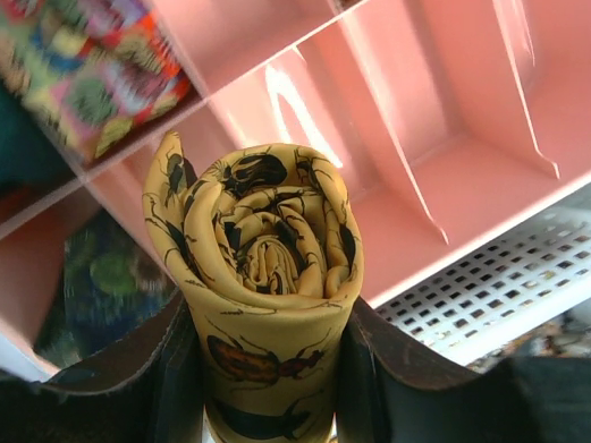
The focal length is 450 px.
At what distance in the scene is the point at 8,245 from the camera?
18.8cm

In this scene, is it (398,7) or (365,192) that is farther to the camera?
(365,192)

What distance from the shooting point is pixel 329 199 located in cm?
10.9

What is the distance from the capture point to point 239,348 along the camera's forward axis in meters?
0.09

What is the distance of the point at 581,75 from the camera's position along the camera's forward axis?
0.24 meters

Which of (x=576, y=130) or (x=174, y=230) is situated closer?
(x=174, y=230)

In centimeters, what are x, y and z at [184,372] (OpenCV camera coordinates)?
(-2.3, 3.1, 8.9)

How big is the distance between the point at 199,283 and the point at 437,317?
0.19m

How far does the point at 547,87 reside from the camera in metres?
0.25

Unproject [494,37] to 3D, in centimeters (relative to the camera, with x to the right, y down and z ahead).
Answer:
(8.5, -7.8, 19.4)

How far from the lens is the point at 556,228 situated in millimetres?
271

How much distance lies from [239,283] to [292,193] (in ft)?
0.10

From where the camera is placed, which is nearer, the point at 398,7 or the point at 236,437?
the point at 236,437

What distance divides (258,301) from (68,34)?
118mm

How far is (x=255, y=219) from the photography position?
10.8cm

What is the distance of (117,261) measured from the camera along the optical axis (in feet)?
0.57

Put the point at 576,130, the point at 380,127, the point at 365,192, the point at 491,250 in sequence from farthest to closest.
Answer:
the point at 491,250 > the point at 365,192 > the point at 576,130 > the point at 380,127

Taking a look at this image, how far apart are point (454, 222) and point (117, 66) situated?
0.16 meters

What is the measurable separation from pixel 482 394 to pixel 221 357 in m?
0.07

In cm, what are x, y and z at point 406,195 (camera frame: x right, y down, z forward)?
(5.6, -1.3, 22.6)

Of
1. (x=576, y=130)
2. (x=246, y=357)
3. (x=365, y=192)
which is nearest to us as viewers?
(x=246, y=357)

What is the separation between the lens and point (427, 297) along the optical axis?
27.8cm

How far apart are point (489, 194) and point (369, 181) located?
0.220ft
